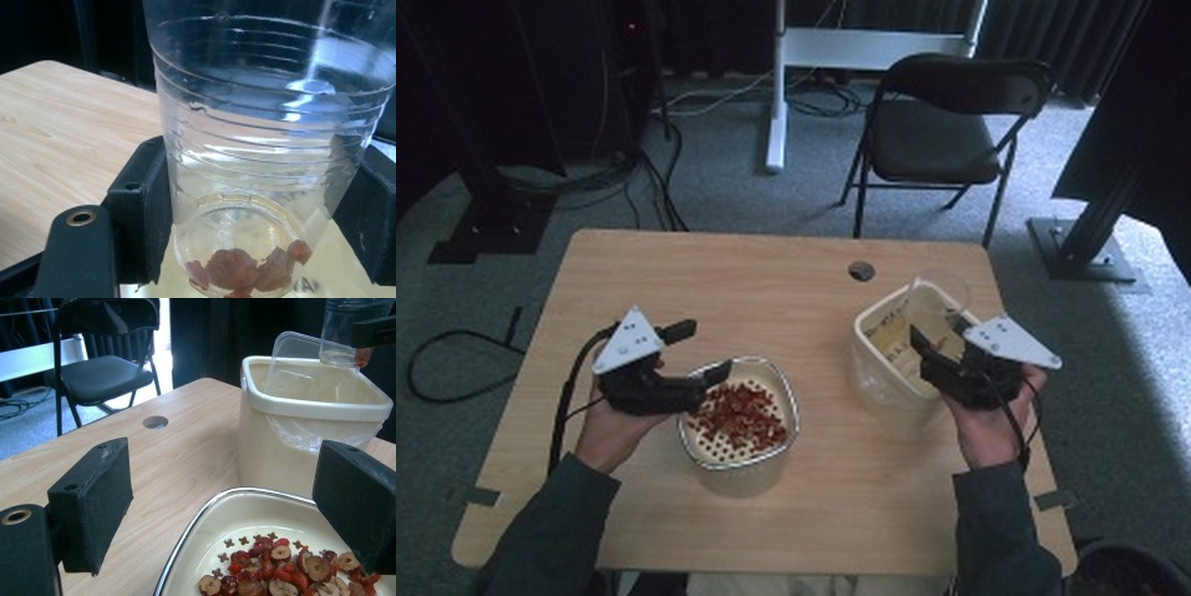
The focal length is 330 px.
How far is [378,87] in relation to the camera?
63mm

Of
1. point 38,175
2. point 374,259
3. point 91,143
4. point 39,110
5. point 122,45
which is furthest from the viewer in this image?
point 122,45

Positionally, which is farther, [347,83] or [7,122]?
[7,122]

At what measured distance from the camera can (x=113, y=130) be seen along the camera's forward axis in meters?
0.50

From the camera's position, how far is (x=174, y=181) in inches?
3.41

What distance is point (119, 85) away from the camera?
2.051ft

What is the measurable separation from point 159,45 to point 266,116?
0.086 feet

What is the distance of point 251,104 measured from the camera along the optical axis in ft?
0.21

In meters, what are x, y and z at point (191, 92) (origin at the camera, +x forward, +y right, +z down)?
(0.068, -0.001, -0.012)

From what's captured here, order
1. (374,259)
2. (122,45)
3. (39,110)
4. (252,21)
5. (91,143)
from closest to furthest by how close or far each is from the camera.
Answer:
1. (252,21)
2. (374,259)
3. (91,143)
4. (39,110)
5. (122,45)

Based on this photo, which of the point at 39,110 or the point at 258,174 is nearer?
the point at 258,174

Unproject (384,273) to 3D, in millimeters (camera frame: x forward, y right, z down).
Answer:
(78, 47, 31)

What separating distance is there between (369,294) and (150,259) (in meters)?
0.29

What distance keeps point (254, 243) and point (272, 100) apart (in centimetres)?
4.0

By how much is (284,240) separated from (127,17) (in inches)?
60.97

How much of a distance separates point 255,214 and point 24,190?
0.38 m

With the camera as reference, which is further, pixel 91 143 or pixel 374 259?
pixel 91 143

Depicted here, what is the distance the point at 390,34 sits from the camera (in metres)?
0.06

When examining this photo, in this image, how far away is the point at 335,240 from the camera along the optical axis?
340 mm

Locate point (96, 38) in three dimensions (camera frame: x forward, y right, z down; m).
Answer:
(1.576, -0.479, -0.525)

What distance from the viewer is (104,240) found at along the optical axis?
0.212ft

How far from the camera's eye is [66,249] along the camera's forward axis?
0.06 metres

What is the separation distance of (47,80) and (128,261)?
626 millimetres
